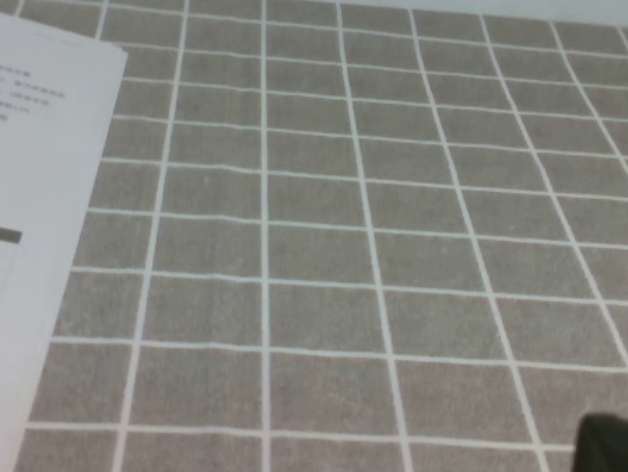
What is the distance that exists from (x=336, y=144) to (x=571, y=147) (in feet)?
0.434

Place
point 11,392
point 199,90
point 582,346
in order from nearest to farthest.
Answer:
1. point 11,392
2. point 582,346
3. point 199,90

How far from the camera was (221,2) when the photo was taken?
0.531m

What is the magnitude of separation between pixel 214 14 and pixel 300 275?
0.226 metres

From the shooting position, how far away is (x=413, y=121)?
0.462 metres

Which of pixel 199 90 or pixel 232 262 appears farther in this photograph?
pixel 199 90

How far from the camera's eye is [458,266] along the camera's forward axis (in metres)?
0.379

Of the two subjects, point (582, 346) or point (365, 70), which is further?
point (365, 70)

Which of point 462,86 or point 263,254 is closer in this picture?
point 263,254

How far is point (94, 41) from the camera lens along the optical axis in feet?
1.556

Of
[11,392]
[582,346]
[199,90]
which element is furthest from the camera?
[199,90]

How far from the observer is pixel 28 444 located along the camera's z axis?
0.907 ft

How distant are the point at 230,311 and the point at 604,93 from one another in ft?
0.985

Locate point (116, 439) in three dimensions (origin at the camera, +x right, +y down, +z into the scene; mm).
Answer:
(-66, 68, 284)

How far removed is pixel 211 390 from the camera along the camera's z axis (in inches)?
12.02

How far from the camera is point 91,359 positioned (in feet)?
1.006

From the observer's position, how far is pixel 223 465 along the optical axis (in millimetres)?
283

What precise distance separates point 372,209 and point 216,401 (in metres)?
0.137

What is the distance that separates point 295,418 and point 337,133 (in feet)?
0.605

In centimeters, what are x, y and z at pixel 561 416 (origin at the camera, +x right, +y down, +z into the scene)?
(9.4, 6.8, 32.4)

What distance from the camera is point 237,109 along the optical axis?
44.4cm

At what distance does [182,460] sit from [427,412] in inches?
3.63

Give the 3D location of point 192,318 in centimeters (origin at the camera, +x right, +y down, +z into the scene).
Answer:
(-4.7, 3.2, 33.0)
